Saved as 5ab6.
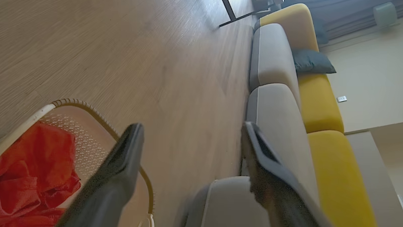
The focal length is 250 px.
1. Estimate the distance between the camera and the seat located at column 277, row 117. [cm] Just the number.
160.2
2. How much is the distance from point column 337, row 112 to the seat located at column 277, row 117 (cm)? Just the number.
101.7
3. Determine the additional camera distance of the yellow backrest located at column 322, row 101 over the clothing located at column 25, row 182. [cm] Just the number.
201.5
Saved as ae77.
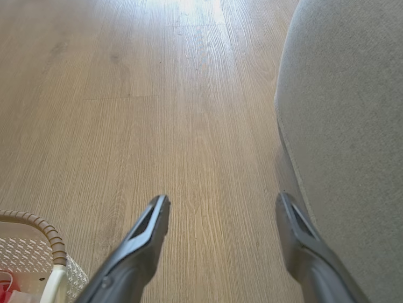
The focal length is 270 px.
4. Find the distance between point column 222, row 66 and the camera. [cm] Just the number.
67.1
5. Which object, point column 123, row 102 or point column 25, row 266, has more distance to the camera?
point column 123, row 102
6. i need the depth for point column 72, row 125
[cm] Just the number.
57.2
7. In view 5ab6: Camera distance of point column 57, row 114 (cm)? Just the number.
41.3
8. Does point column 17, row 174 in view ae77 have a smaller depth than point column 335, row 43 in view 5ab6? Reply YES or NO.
YES
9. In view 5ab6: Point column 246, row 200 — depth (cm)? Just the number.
74.2
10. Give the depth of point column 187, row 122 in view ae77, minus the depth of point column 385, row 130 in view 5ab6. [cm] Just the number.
-180.2
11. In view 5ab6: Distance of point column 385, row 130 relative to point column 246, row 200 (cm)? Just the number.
229.3
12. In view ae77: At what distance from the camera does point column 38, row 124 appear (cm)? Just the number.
58.0
